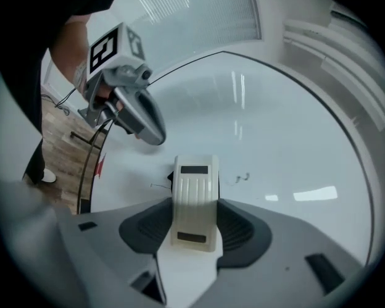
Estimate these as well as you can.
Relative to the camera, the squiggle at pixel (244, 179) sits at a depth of 0.126m.
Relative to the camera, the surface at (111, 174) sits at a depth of 0.256m.
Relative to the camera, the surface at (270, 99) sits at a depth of 0.162m.
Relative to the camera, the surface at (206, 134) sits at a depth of 0.184m.
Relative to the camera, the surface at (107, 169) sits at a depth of 0.282m.
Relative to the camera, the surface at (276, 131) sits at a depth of 0.132m.
